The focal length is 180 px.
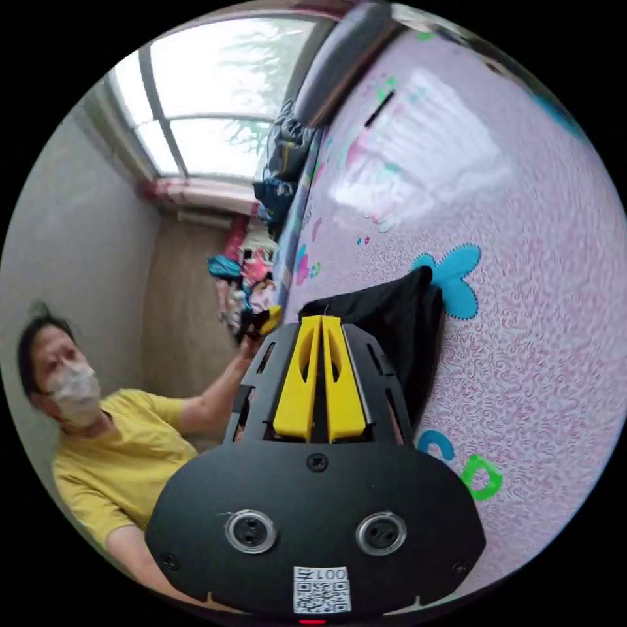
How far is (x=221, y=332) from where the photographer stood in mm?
2675

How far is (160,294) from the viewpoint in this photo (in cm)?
235.7

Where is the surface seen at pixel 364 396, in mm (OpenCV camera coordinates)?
(20, 31, 69)

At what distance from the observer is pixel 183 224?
7.617 feet

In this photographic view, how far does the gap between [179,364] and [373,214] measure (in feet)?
11.174

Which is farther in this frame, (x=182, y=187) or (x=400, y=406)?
(x=182, y=187)

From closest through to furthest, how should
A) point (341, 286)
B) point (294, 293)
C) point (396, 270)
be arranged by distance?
1. point (396, 270)
2. point (341, 286)
3. point (294, 293)

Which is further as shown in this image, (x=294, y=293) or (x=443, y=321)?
(x=294, y=293)

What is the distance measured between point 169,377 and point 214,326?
129.1 centimetres

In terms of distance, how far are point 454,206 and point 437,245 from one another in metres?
0.049

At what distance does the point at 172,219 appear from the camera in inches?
88.20

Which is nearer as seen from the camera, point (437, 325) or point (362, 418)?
point (362, 418)

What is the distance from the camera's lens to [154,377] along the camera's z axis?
2.413m

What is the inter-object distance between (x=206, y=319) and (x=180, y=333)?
1.736 feet

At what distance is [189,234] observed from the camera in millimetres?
2385

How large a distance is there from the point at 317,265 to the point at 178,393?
346.7 centimetres

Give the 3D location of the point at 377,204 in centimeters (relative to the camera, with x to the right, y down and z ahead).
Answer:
(10.6, -19.8, 26.8)

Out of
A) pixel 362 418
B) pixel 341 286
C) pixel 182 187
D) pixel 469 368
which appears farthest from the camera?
pixel 182 187

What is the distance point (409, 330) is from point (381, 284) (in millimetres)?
102

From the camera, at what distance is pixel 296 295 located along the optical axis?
2.372 ft

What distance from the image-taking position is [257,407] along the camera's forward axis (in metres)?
0.064

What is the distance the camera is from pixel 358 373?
78 mm

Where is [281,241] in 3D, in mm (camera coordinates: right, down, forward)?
(-212, -501, 1097)
